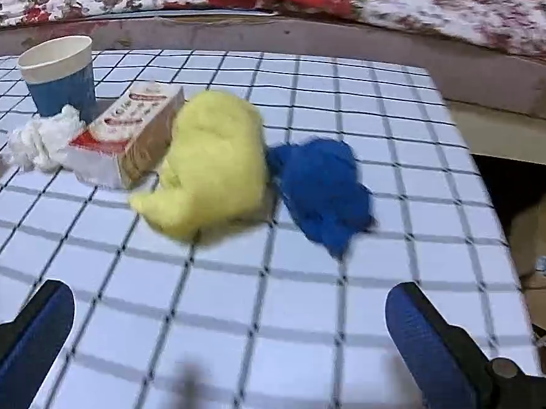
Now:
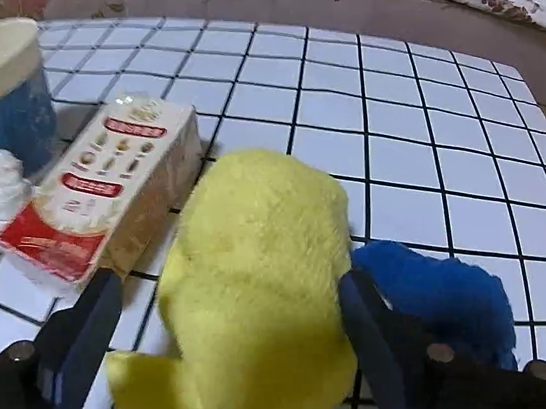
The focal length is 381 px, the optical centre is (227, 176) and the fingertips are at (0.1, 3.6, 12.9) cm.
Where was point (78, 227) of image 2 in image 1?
[116, 138]
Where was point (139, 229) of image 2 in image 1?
[149, 146]
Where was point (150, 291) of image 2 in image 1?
[154, 177]
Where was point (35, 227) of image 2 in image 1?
[90, 140]
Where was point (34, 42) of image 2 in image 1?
[89, 47]
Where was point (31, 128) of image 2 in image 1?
[83, 98]
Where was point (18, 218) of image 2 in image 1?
[79, 137]
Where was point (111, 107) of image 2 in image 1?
[132, 89]
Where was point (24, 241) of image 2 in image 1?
[84, 145]
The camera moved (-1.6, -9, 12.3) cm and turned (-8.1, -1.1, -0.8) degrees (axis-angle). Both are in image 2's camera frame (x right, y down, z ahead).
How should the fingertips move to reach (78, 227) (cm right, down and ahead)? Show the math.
Same point in image 1: (116, 138)
Lens distortion: small
Corrected for the turn = (116, 138) rotated by (8.1, 1.1, 0.8) degrees = (122, 81)
Parallax in y = 81 - 227 = -146 px
Pixels from centre = 81 - 176 = -95 px
Depth = (focal length * move down - pixels from centre * move ahead) / parallax = (381 * (-9) - (-95) * 12.3) / (-146) = (-3429 - (-1168.5)) / (-146) = -2260.5 / (-146) = 15.5 cm
Right of the camera ≈ -6.5 cm
Down from the camera ≈ 2.2 cm
Offset = (right, down, depth) - fingertips = (-6.5, 2.2, 15.5) - (0.1, 3.6, 12.9) = (-6.6, -1.4, 2.6) cm
Is that point where the fingertips would close? no
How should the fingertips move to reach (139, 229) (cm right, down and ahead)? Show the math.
Same point in image 1: (149, 146)
Lens distortion: small
Corrected for the turn = (149, 146) rotated by (8.1, 1.1, 0.8) degrees = (156, 90)
Parallax in y = 90 - 229 = -139 px
Pixels from centre = 90 - 176 = -86 px
Depth = (focal length * move down - pixels from centre * move ahead) / parallax = (381 * (-9) - (-86) * 12.3) / (-139) = (-3429 - (-1057.8)) / (-139) = -2371.2 / (-139) = 17.1 cm
Right of the camera ≈ -4.1 cm
Down from the camera ≈ 2.5 cm
Offset = (right, down, depth) - fingertips = (-4.1, 2.5, 17.1) - (0.1, 3.6, 12.9) = (-4.2, -1.1, 4.2) cm
Is that point where the fingertips would close? no
